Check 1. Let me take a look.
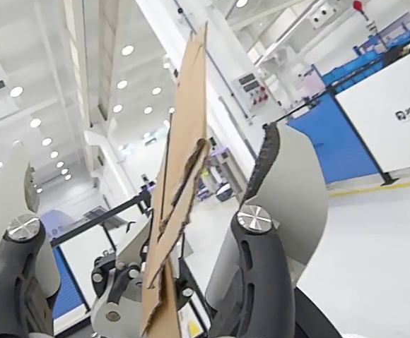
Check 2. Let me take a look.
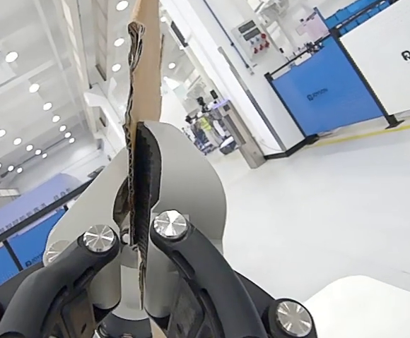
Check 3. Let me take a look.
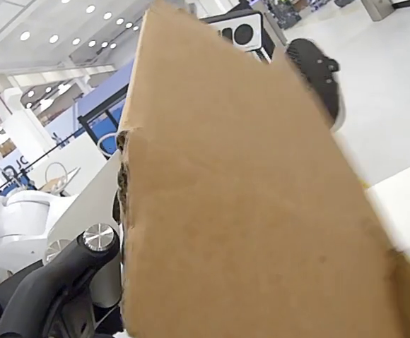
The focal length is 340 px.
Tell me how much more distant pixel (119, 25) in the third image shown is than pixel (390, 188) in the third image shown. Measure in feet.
That's about 15.4 feet.
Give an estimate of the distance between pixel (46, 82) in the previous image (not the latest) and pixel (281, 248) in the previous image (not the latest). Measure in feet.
Roughly 16.9 feet in a straight line.
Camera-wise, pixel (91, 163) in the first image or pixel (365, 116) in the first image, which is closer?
The nearer one is pixel (365, 116) in the first image.
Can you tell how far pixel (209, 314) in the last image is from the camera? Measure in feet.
Estimated at 0.2 feet.
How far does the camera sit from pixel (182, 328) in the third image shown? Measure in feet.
Approximately 0.2 feet.
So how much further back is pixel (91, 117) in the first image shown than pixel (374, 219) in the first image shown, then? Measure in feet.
By about 9.2 feet.
